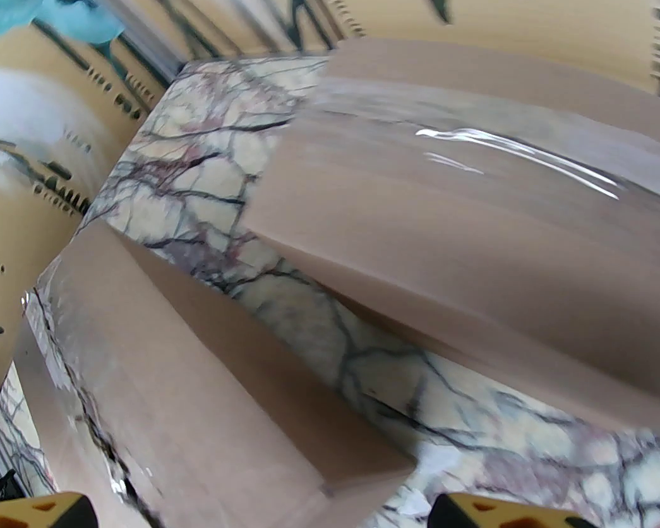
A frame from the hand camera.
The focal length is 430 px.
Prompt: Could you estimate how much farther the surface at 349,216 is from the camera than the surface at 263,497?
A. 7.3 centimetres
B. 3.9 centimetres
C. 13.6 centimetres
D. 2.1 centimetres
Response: B

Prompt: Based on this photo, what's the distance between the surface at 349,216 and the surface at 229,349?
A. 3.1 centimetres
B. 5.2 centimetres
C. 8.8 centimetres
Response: C

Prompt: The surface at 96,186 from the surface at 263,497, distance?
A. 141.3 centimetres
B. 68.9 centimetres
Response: B

